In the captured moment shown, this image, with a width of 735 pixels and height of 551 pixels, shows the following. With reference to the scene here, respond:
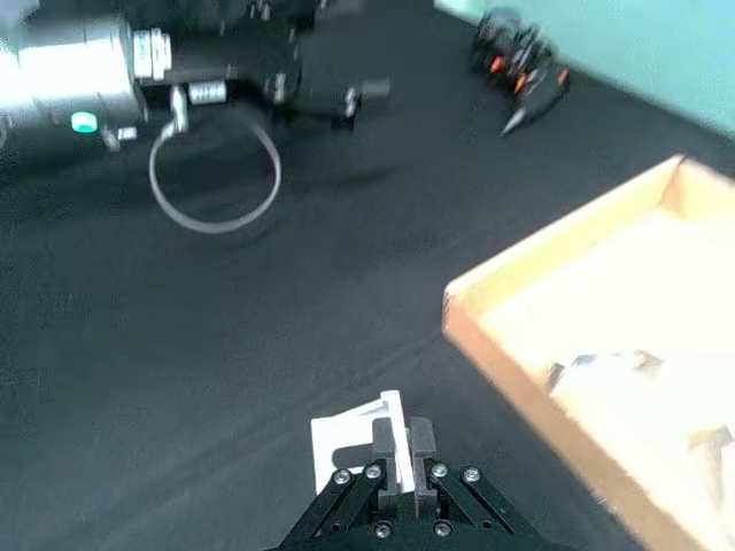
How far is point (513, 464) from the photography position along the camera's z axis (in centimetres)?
22.0

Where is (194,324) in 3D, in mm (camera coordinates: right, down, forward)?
(-109, 30, 287)

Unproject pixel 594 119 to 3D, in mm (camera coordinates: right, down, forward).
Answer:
(210, -144, 414)

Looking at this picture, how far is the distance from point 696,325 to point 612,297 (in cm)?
4.7

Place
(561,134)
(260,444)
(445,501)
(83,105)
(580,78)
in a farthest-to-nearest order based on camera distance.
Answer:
1. (580,78)
2. (561,134)
3. (83,105)
4. (260,444)
5. (445,501)

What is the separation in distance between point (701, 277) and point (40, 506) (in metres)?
0.396

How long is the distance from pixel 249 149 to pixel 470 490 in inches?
14.23

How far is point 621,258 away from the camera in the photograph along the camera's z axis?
0.300m

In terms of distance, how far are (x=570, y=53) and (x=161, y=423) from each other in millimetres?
862

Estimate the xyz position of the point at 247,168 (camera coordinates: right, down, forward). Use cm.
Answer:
(-10.4, -9.5, 39.4)

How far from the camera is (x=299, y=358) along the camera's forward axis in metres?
0.267

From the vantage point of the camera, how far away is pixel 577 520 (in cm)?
20.2

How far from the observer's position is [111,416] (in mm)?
249

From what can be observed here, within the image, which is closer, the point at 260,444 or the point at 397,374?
the point at 260,444

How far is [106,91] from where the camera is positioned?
25.3cm

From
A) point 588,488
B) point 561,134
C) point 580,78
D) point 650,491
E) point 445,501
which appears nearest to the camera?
point 445,501

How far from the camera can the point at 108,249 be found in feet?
1.108

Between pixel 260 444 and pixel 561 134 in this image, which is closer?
pixel 260 444

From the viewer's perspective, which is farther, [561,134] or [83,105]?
[561,134]

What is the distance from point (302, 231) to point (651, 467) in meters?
0.255

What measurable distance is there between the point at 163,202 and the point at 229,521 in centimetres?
18.5

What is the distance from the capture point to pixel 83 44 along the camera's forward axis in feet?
0.803

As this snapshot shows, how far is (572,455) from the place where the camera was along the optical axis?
0.211m
